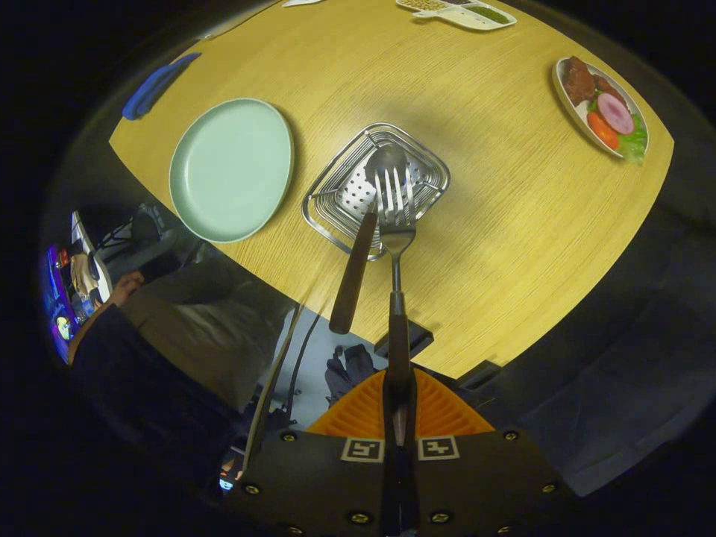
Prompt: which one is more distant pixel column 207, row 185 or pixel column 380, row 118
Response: pixel column 207, row 185

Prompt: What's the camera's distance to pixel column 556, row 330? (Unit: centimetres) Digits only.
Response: 30.9

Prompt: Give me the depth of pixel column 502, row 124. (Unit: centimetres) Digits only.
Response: 19.0

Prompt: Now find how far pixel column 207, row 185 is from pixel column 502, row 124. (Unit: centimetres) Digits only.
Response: 38.0

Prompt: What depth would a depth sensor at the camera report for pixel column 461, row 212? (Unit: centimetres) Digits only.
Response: 24.5

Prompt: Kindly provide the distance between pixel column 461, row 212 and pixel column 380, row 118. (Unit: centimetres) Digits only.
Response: 15.2

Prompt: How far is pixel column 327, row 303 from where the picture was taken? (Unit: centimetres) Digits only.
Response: 33.1

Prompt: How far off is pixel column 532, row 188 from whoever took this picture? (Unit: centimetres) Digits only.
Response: 21.3

